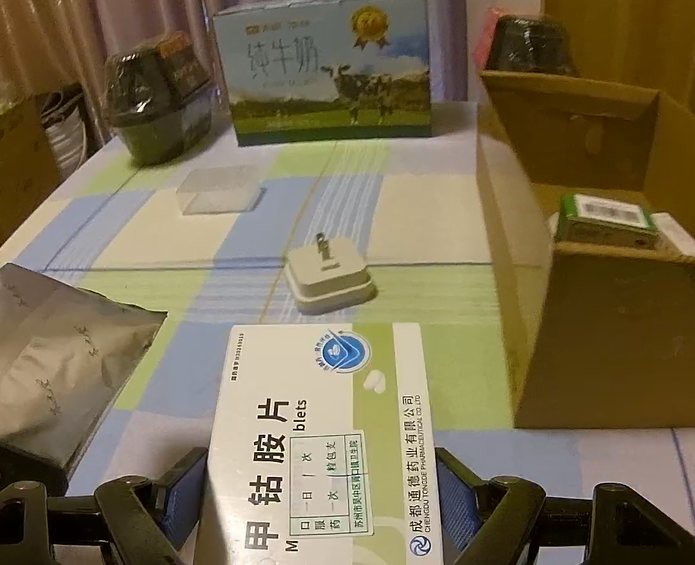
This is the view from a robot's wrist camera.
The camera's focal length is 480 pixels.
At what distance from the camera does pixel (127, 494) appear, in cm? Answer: It's 8.2 cm away.
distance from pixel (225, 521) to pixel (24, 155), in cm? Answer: ~146.7 cm
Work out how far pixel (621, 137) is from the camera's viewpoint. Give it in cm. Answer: Approximately 45.4 cm.
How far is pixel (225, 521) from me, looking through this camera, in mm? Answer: Roughly 112 mm.
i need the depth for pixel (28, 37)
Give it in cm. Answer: The camera is 141.8 cm from pixel (28, 37).
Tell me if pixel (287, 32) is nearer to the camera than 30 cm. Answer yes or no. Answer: No
